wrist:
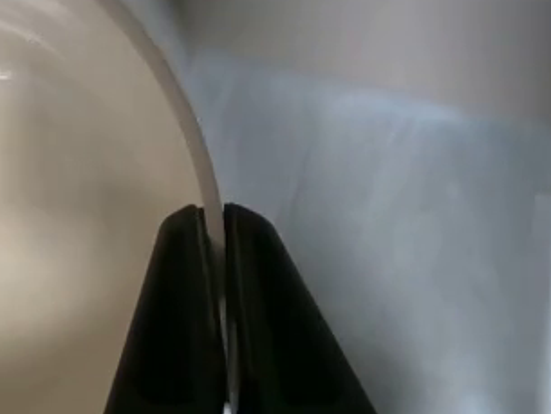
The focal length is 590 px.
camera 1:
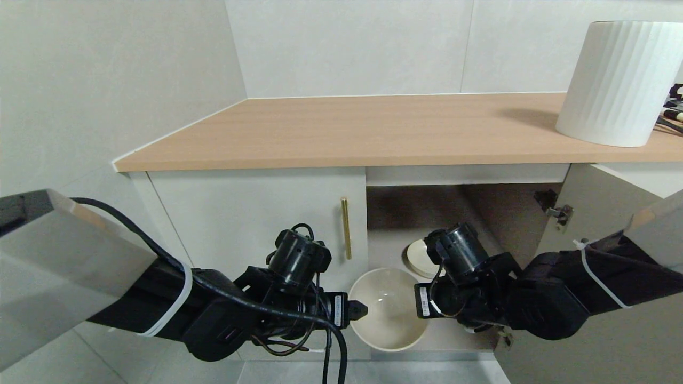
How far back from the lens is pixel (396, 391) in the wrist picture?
65.7 centimeters

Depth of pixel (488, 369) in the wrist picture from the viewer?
65.5 centimeters

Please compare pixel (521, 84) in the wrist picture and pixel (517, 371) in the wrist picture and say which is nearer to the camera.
pixel (521, 84) in the wrist picture

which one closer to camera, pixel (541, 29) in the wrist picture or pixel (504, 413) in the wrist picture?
pixel (541, 29) in the wrist picture

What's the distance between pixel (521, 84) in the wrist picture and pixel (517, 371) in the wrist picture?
29.9 centimeters

